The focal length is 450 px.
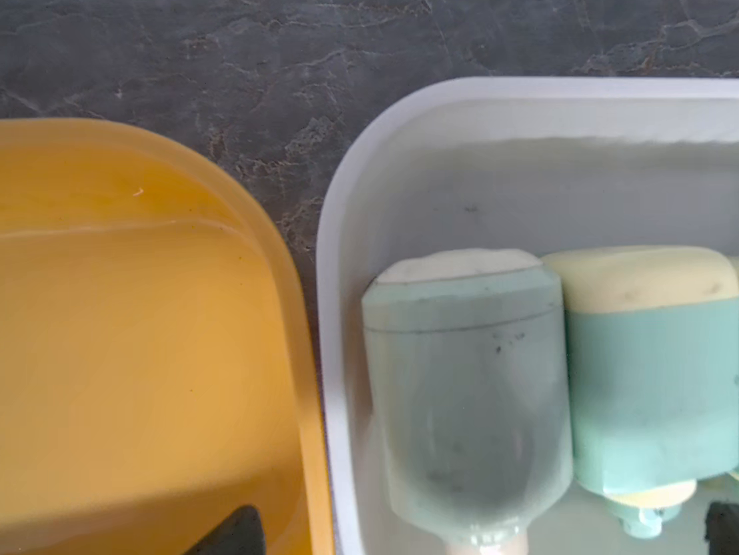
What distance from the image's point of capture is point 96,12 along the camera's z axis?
19.3 cm

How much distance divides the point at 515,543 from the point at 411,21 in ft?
0.605

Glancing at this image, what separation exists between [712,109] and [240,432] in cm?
20.7

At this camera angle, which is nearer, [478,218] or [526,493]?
[526,493]

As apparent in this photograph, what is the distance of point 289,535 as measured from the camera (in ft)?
0.616

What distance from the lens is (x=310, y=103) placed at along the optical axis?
0.190 meters

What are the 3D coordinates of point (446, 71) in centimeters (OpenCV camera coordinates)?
(3.4, -8.2, 18.8)

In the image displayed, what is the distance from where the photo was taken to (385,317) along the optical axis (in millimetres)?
116

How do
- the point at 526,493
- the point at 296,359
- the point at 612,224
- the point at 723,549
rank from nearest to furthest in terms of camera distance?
1. the point at 723,549
2. the point at 526,493
3. the point at 296,359
4. the point at 612,224

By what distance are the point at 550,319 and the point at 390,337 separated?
4.1 centimetres

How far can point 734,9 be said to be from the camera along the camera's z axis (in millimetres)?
181

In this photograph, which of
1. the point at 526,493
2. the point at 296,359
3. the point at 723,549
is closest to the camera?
the point at 723,549

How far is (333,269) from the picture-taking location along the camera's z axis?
0.415ft

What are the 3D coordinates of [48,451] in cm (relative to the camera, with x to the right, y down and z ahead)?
(-11.1, 5.9, 19.5)

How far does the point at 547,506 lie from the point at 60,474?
0.583ft

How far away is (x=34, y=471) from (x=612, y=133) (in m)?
0.241

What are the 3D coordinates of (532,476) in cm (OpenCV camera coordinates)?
(4.0, 4.5, 10.2)

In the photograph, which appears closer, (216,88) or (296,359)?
(296,359)

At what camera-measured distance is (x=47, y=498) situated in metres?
0.195

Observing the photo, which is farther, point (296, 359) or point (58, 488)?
point (58, 488)

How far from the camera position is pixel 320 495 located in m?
0.129

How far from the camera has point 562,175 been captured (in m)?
0.183
